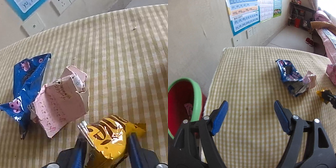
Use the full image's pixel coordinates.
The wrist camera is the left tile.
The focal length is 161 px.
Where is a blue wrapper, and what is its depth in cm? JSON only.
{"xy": [25, 85], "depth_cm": 17.6}
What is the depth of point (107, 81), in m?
0.182
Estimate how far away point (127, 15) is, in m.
0.231
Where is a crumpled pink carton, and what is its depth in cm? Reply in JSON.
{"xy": [62, 103], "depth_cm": 15.5}
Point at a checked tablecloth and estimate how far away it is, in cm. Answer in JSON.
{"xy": [158, 105], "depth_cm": 15.0}
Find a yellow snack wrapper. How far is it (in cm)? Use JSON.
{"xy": [106, 147], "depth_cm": 10.1}
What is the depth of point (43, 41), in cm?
27.0
